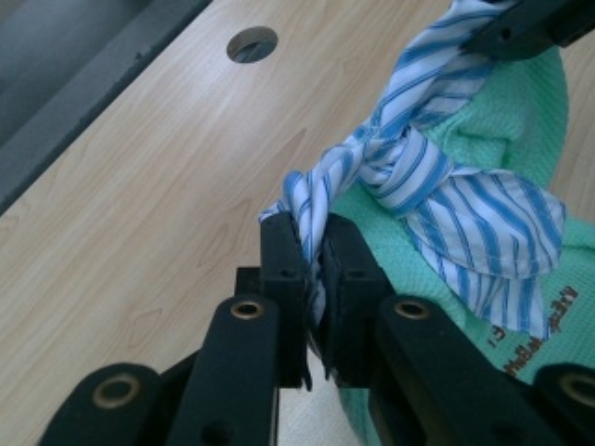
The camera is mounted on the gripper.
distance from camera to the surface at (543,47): 122 mm
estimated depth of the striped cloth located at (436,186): 108 mm
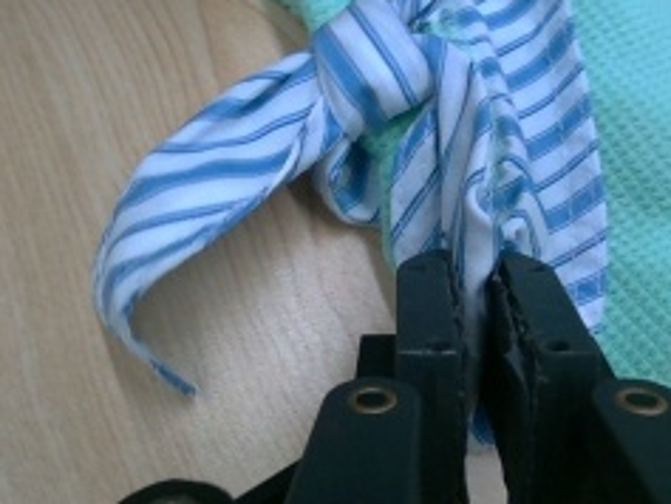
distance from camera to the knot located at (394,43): 98 mm
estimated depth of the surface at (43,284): 115 mm
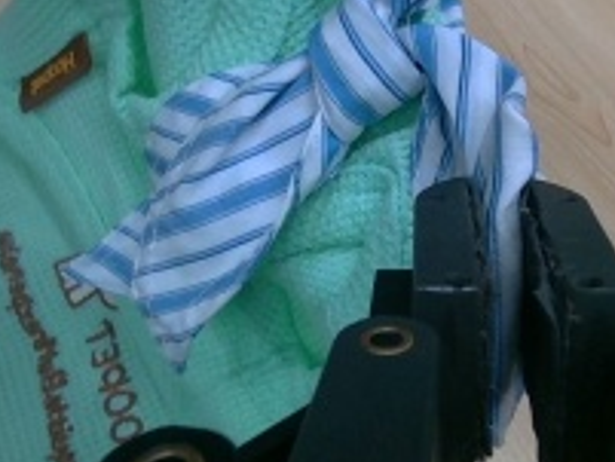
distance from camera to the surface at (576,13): 301 mm
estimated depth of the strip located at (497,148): 87 mm
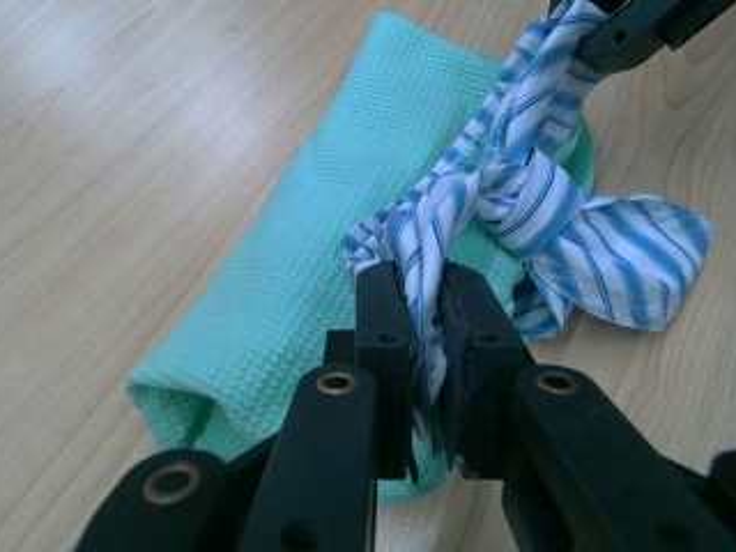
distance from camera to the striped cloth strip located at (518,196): 102 mm
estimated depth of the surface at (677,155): 179 mm
